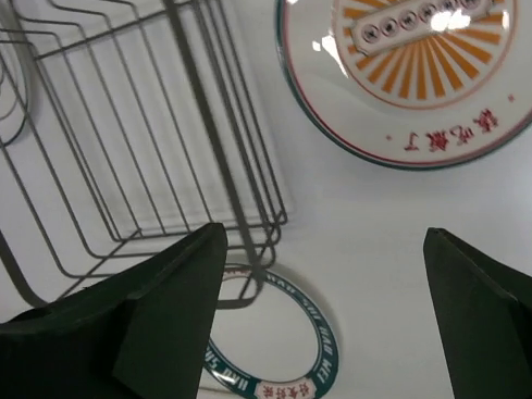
[request] aligned with the lettered plate at (x=429, y=21) within 0.05 m?
[reply] No.
